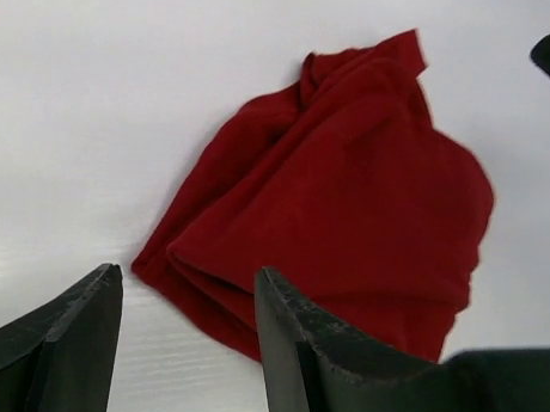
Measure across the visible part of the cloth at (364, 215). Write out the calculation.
Actual size ~ 18.5 cm
Endpoints: (222, 127), (469, 281)
Apparent size = sqrt((469 - 222)**2 + (281 - 127)**2) = 291 px
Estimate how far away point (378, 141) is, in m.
0.296
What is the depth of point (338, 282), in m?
0.248
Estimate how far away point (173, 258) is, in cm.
23.4
